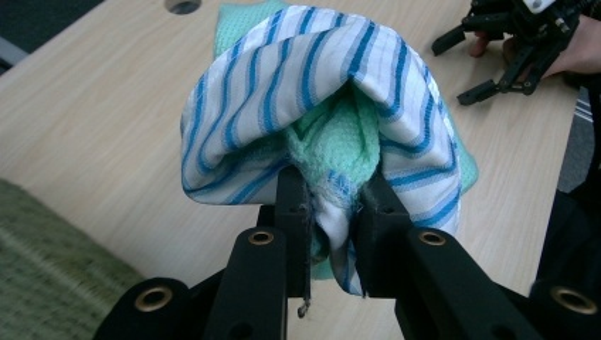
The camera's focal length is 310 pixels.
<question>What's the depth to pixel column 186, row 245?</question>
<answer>Depth: 28.7 centimeters.</answer>
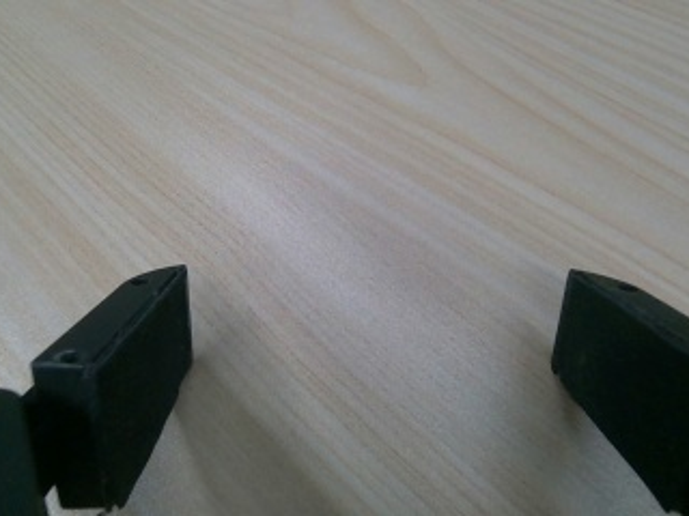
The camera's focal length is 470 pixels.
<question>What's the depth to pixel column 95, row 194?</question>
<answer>Depth: 12.4 centimeters.</answer>
